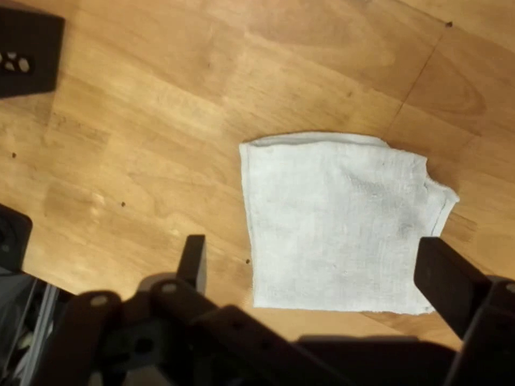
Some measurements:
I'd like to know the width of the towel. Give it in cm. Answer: The towel measures 20.5 cm across.
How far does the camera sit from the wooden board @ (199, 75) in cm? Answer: Relative to the camera, the wooden board @ (199, 75) sits at a depth of 40.0 cm.
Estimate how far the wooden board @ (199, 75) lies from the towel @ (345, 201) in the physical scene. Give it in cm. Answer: A string stretched from the towel @ (345, 201) to the wooden board @ (199, 75) would measure 19.8 cm.
